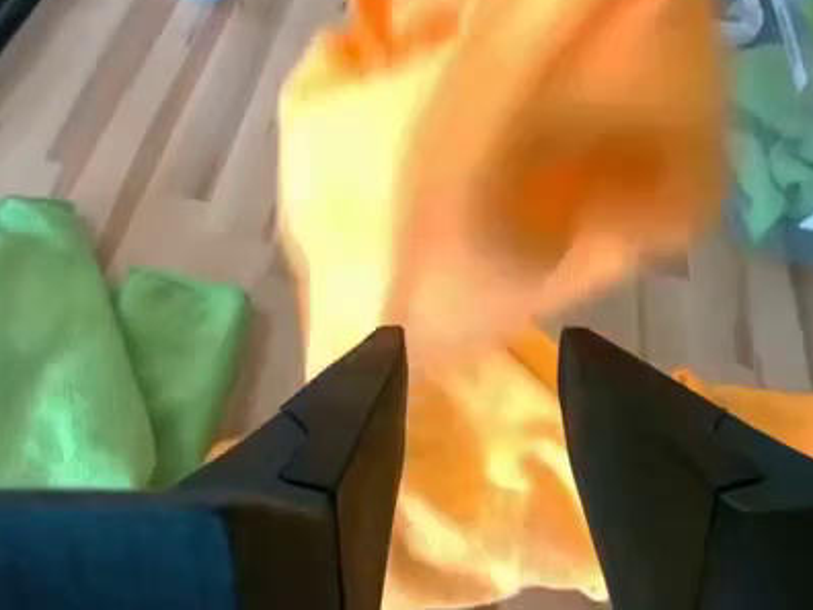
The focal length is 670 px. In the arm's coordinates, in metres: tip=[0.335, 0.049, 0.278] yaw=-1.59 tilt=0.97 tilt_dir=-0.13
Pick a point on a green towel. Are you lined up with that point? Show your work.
Green towel: pixel (13, 364)
Where the gripper would land, going straight down: (361, 598)
Error right in the image ≈ -0.191 m
Error up in the image ≈ 0.100 m
Image right, in the arm's axes = (cos(yaw), sin(yaw)) = (cos(-1.59), sin(-1.59)) = (-0.019, -1.000)
Image up, in the arm's axes = (-sin(yaw), cos(yaw)) = (1.000, -0.019)
Move = error right × image right + error up × image up = -0.191 × (-0.019, -1.000) + 0.100 × (1.000, -0.019) = (0.104, 0.189) m
New position = tip + move = (0.335, 0.049) + (0.104, 0.189) = (0.439, 0.238) m
Distance to move = √(0.104² + 0.189²) = 0.216 m
Lined up (within 0.02 m)? 0.216 ≥ 0.02, so no
